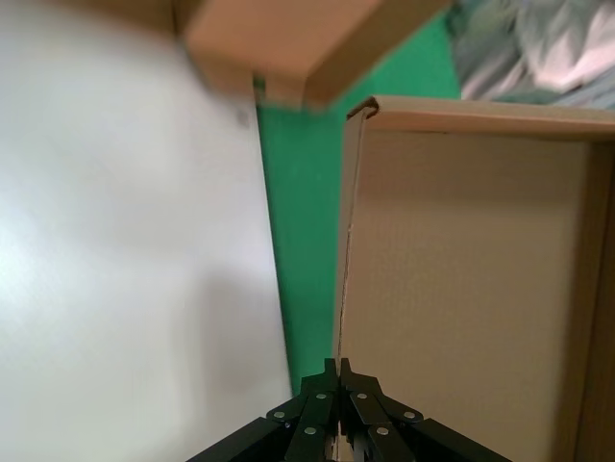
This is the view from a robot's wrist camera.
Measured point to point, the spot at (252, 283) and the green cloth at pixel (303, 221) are 10.3 cm apart.
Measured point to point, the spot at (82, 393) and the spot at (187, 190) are 18.0 cm apart.
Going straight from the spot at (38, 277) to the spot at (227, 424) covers 18.4 cm.
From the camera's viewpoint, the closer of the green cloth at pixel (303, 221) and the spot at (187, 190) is the spot at (187, 190).
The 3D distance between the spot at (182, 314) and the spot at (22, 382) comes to 11.1 cm.
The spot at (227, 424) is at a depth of 31.4 cm.
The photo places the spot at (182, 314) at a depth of 31.2 cm.
